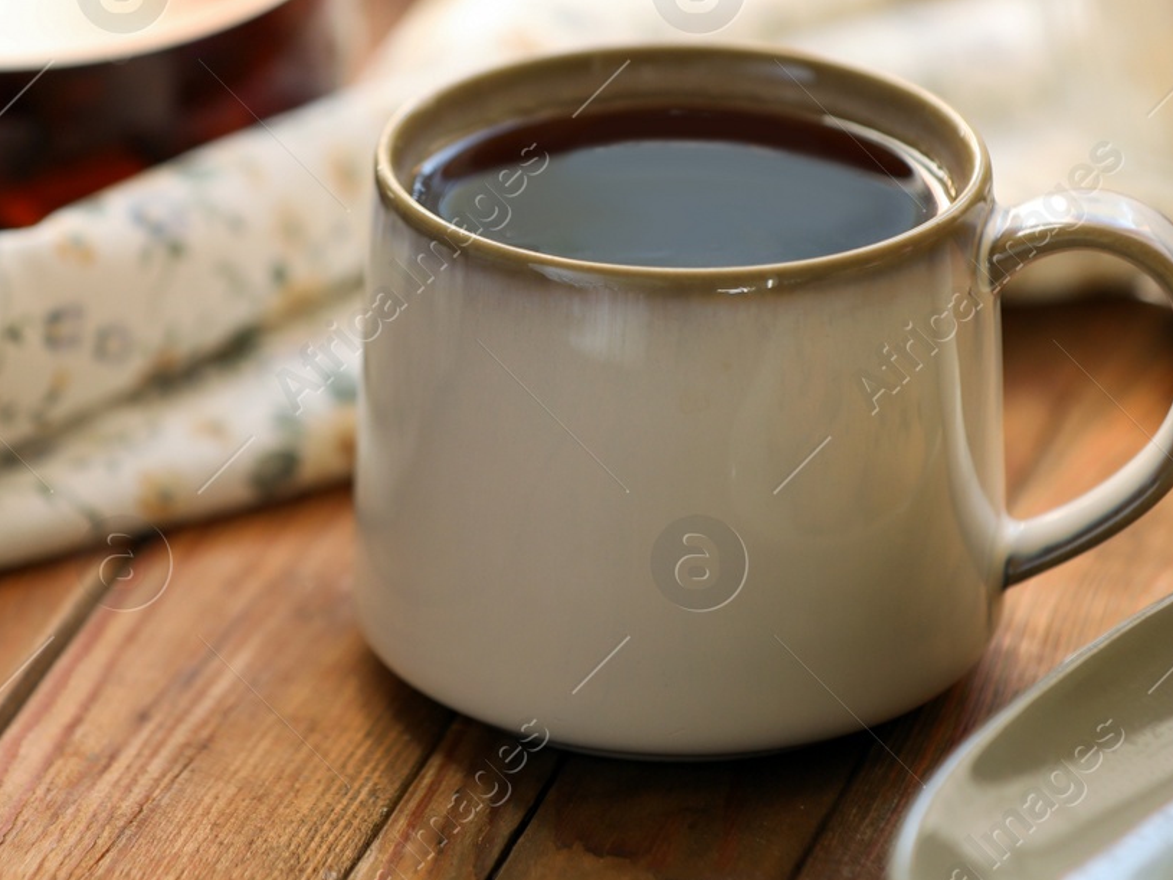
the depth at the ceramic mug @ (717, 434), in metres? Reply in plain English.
The ceramic mug @ (717, 434) has a depth from the camera of 0.470 metres.
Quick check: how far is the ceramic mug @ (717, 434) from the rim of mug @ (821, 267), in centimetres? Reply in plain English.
The Euclidean distance from the ceramic mug @ (717, 434) to the rim of mug @ (821, 267) measures 2.6 centimetres.
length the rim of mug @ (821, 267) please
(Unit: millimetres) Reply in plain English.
The span of the rim of mug @ (821, 267) along its longest direction is 85 millimetres.
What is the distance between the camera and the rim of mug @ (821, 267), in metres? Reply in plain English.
Seen from the camera, the rim of mug @ (821, 267) lies at a depth of 0.464 metres.
